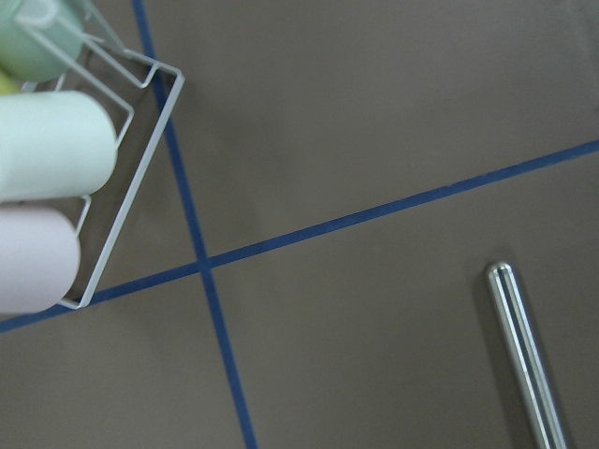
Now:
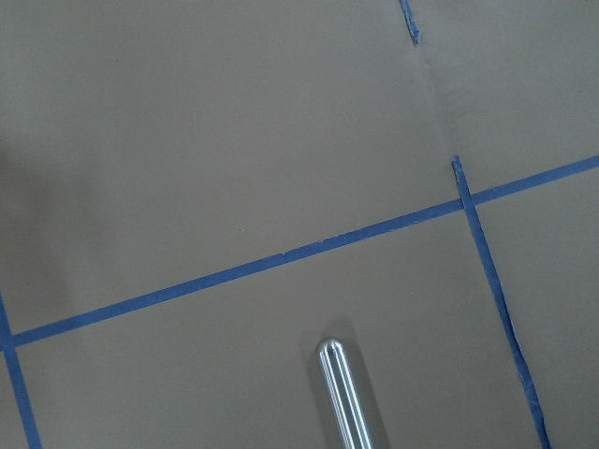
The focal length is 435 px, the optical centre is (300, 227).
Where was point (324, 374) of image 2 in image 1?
[492, 293]
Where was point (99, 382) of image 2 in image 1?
[286, 299]
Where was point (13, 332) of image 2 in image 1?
[209, 255]
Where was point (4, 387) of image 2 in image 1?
[201, 303]
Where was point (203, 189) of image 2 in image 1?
[374, 127]
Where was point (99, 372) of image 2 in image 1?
[285, 291]
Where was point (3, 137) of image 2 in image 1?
[195, 82]
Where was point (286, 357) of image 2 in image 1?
[454, 281]
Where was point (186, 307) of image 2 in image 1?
[362, 234]
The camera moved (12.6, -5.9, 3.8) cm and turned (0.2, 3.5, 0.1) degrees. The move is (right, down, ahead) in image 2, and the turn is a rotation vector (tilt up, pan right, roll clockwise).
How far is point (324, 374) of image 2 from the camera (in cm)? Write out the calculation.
In image 1: (492, 293)
Lens distortion: small
Corrected for the turn = (492, 293) rotated by (-0.2, -3.5, -0.1) degrees = (461, 293)
Disparity in x = 461 - 324 = 137 px
Pixels from centre = 461 - 300 = 161 px
Depth = (focal length * move right - pixels from centre * move ahead) / disparity = (435 * 12.6 - 161 * 3.8) / 137 = (5481 - 611.8) / 137 = 4869.2 / 137 = 35.5 cm
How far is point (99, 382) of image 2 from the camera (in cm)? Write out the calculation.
In image 1: (286, 299)
Lens distortion: small
Corrected for the turn = (286, 299) rotated by (-0.2, -3.5, -0.1) degrees = (259, 301)
Disparity in x = 259 - 99 = 160 px
Pixels from centre = 259 - 300 = -41 px
Depth = (focal length * move right - pixels from centre * move ahead) / disparity = (435 * 12.6 - (-41) * 3.8) / 160 = (5481 - (-155.8)) / 160 = 5636.8 / 160 = 35.2 cm
